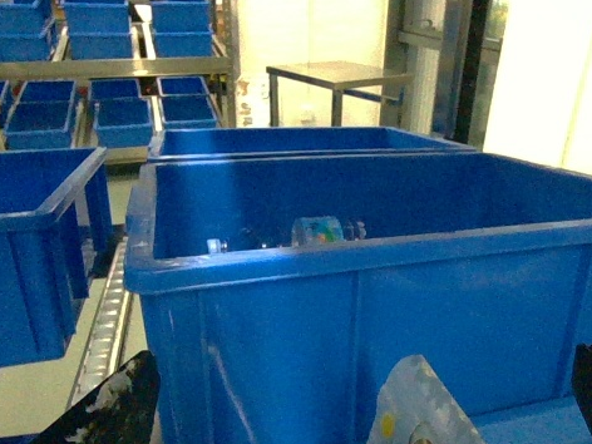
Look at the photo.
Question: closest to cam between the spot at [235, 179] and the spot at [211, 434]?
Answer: The spot at [211, 434]

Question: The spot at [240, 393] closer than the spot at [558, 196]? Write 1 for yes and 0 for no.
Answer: 1

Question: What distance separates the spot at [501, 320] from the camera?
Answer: ~36.1 cm

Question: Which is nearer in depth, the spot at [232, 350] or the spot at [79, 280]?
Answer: The spot at [232, 350]

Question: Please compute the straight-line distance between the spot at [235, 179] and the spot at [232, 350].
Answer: ~34.3 cm

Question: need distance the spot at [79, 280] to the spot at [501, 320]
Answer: ~50.2 cm

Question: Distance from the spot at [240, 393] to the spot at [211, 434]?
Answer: ~3.4 cm

